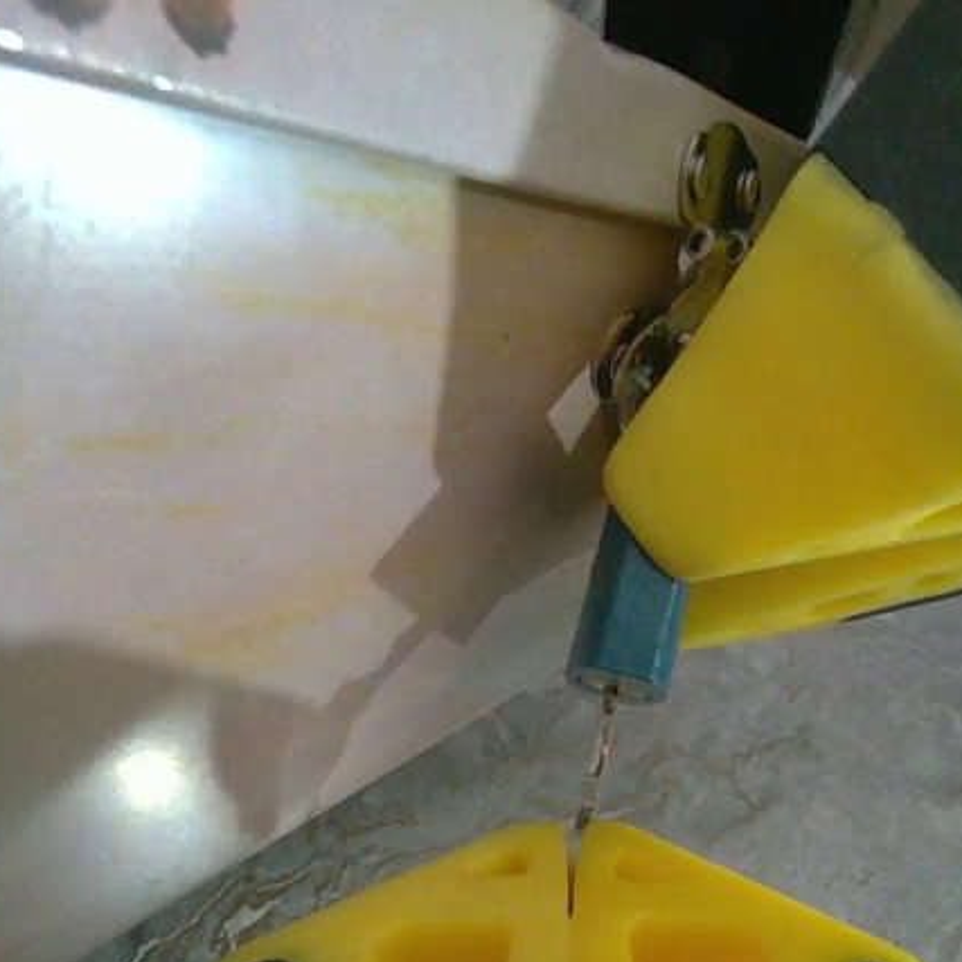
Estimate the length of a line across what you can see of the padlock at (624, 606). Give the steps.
True span ~ 1.0 cm
Edge pixels: (585, 597), (684, 622)
Span in the image = sqrt((684 - 585)**2 + (622 - 597)**2) = 102 px
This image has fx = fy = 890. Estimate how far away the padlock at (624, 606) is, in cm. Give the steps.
Distance = focal length * true span / span in the image = 890 * 1.0 / 102 = 8.7 cm
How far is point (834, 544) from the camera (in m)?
0.081
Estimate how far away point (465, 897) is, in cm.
7.3
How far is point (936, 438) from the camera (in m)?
0.073
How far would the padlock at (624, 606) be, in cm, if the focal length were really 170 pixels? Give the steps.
Distance = focal length * true span / span in the image = 170 * 1.0 / 102 = 1.7 cm
